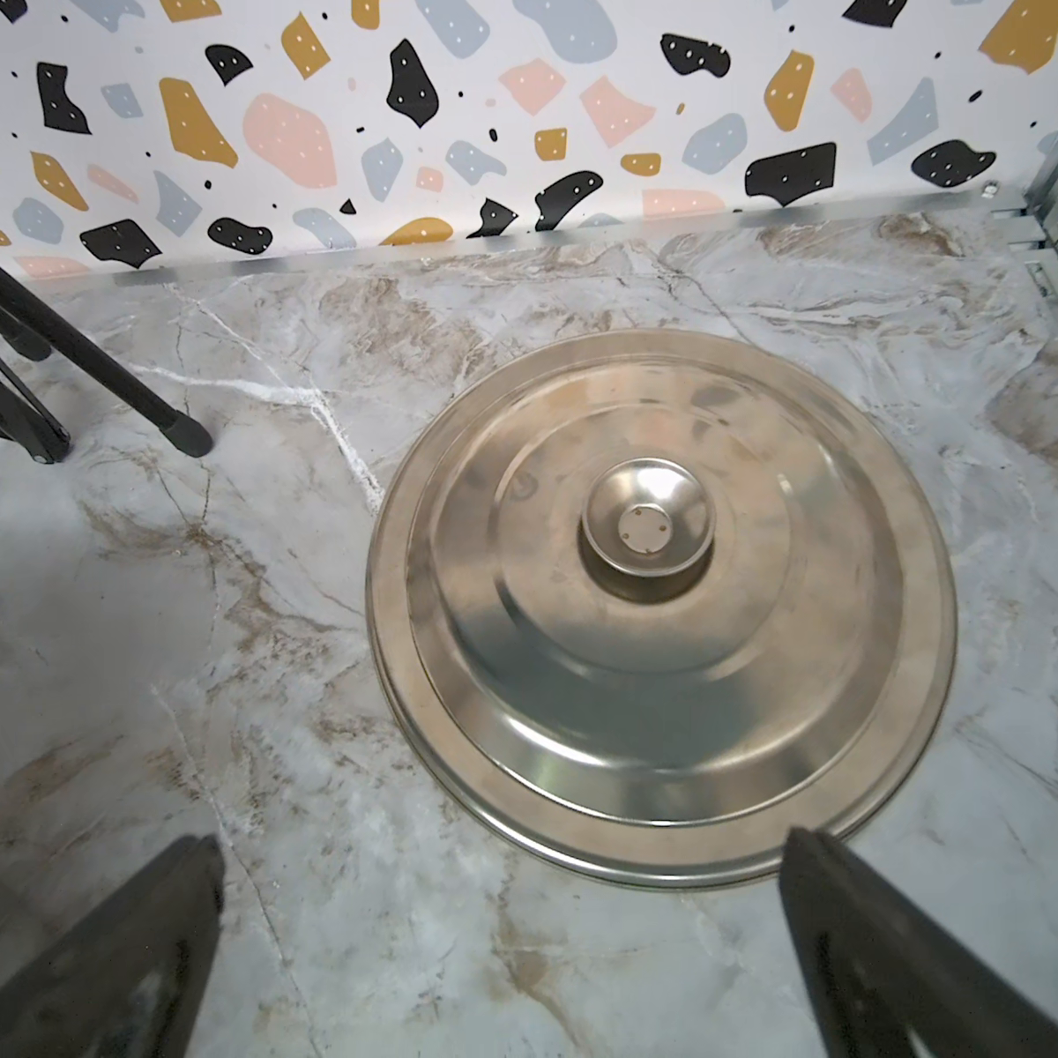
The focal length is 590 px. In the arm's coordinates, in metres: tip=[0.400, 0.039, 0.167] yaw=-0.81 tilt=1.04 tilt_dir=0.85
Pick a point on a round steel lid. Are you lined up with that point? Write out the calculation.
Round steel lid: at (666, 604)
Going straight down, the gripper lands at: (571, 902)
Error right in the picture ~ 0.046 m
Error up in the picture ~ 0.102 m
Picture right, in the arm's axes = (cos(yaw), sin(yaw)) = (cos(-0.81), sin(-0.81)) = (0.689, -0.724)
Picture up, in the arm's axes = (-sin(yaw), cos(yaw)) = (0.724, 0.689)
Move = error right * picture right + error up * picture up = 0.046 * (0.689, -0.724) + 0.102 * (0.724, 0.689) = (0.106, 0.037) m
Goal = tip + move = (0.400, 0.039) + (0.106, 0.037) = (0.506, 0.076) m
Length of the move = sqrt(0.106**2 + 0.037**2) = 0.112 m
Lined up (within 0.02 m)? 0.112 >= 0.02, so no
